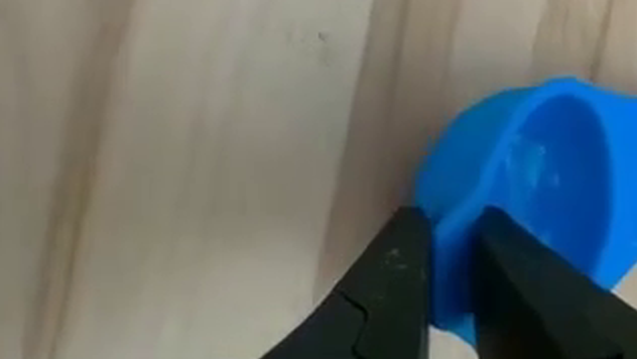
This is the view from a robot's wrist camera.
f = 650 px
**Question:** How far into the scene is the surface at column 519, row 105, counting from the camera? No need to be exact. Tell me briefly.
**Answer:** It's roughly 11 centimeters from the lens.

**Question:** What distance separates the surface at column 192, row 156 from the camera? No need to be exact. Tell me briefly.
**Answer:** It's about 11 centimeters away.

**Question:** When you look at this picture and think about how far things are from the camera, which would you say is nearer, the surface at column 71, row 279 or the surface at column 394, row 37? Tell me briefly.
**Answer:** The surface at column 71, row 279 is closest.

